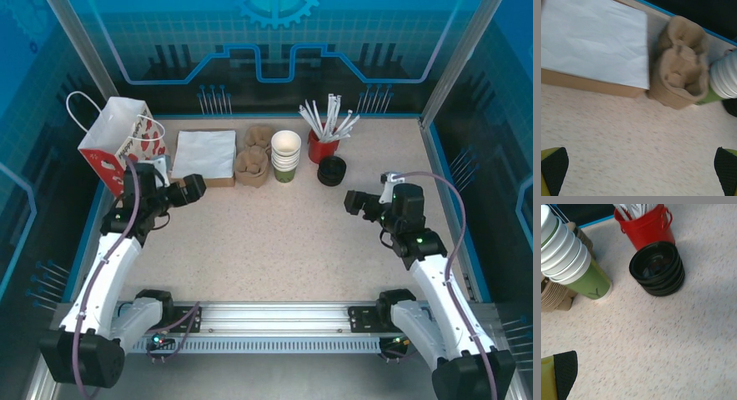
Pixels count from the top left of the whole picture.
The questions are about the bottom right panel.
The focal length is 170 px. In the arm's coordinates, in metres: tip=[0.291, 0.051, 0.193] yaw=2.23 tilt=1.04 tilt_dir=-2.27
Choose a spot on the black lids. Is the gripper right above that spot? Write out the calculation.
Black lids: pixel (657, 268)
Spot straight below the gripper: (697, 384)
Gap right in the image ≈ -0.038 m
Gap up in the image ≈ 0.178 m
Image right, in the arm's axes = (cos(yaw), sin(yaw)) = (cos(2.23), sin(2.23)) = (-0.612, 0.790)
Image up, in the arm's axes = (-sin(yaw), cos(yaw)) = (-0.790, -0.612)
Move = gap right · image right + gap up · image up = -0.038 · (-0.612, 0.790) + 0.178 · (-0.790, -0.612) = (-0.117, -0.139) m
New position = tip + move = (0.291, 0.051) + (-0.117, -0.139) = (0.174, -0.088) m
Length of the move = √((-0.117)² + (-0.139)²) = 0.182 m
Lined up (within 0.02 m)? 0.182 ≥ 0.02, so no
